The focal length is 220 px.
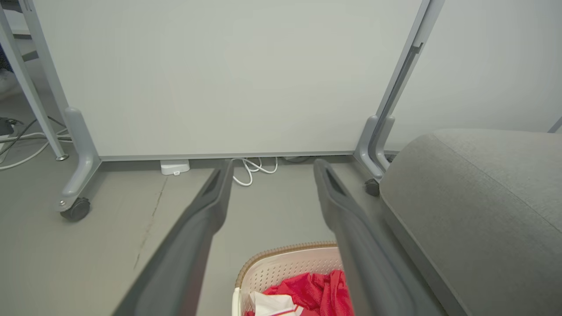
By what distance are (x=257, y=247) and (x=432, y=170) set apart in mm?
472

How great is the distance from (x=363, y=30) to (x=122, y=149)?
0.820 metres

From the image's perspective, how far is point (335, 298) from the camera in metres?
0.397

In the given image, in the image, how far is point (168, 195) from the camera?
0.678 metres

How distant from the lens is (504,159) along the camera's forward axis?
410 mm

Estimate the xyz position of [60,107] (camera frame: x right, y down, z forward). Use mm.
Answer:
(-607, -118, 559)

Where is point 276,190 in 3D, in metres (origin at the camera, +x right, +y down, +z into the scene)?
(-0.016, 0.142, 0.764)

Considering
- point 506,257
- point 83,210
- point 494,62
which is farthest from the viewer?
point 494,62

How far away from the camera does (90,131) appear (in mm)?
615

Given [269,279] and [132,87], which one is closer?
[269,279]

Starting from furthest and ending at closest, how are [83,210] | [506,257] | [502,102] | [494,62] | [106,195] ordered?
[502,102] > [494,62] > [106,195] > [83,210] > [506,257]

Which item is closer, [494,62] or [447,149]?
[447,149]

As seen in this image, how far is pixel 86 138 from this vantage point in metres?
0.614

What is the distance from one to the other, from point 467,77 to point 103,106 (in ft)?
4.023

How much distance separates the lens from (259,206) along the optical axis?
2.280 ft

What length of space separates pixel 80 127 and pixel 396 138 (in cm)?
111.7

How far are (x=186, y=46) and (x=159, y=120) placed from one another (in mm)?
236

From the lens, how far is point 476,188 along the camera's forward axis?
0.397 m

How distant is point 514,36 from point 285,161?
37.45 inches

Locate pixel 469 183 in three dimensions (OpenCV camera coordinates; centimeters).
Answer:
(36.8, 6.4, 40.9)

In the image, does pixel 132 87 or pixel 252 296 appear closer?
pixel 252 296

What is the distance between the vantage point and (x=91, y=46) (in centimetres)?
49.6

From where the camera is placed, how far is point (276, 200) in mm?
726
